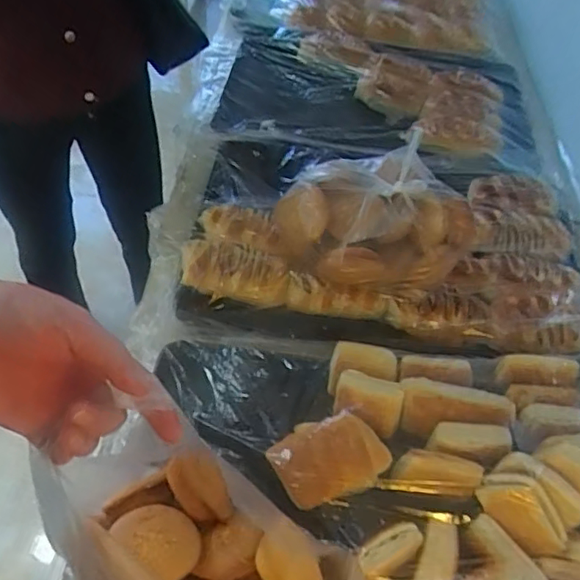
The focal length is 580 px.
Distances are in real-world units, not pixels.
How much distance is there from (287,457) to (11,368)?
1.136ft

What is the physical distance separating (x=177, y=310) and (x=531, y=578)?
19.62 inches

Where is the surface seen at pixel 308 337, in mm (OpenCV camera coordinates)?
(24, 61, 744)

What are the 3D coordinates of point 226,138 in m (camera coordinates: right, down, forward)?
(-0.112, -0.268, 1.028)

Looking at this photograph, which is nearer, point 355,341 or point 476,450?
point 476,450

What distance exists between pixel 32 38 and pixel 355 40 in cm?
63.8

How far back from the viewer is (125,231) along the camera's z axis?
1.26 m

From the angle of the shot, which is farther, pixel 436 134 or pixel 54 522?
pixel 436 134

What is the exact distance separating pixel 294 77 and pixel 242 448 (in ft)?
2.68

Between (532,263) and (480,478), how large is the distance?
367mm

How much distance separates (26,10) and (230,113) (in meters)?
0.40

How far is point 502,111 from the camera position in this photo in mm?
1155

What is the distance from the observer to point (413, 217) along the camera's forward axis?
0.75 metres

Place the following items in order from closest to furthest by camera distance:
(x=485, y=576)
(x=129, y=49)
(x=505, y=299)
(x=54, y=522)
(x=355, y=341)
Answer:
(x=54, y=522) → (x=485, y=576) → (x=355, y=341) → (x=505, y=299) → (x=129, y=49)

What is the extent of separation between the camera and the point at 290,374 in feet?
2.29

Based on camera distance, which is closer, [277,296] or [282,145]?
[277,296]

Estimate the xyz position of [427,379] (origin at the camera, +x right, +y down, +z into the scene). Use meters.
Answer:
(0.166, 0.107, 0.701)

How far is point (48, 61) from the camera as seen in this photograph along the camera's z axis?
2.870 ft

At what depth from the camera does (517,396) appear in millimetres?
722

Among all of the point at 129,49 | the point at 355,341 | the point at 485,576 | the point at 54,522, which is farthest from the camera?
the point at 129,49

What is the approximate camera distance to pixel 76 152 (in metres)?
1.14

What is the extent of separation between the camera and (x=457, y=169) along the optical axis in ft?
3.21

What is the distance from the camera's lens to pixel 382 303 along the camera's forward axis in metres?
0.80
